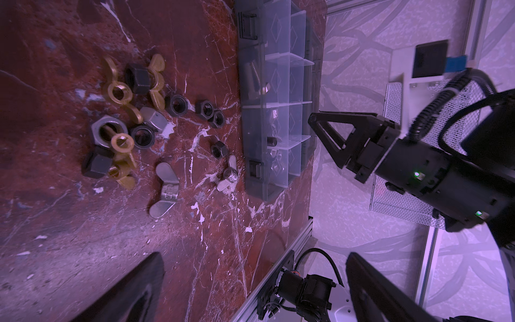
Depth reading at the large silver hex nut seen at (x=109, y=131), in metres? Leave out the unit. 0.142
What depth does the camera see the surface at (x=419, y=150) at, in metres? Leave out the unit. 0.200
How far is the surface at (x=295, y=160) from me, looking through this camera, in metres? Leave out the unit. 0.396
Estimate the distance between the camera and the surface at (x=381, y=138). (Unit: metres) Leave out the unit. 0.193
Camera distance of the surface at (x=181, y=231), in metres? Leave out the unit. 0.228
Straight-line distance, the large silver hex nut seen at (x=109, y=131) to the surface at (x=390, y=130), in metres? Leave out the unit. 0.261
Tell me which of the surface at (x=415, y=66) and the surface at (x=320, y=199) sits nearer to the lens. surface at (x=415, y=66)
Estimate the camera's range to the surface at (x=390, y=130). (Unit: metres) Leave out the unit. 0.188
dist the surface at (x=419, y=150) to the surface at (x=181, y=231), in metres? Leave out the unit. 0.292
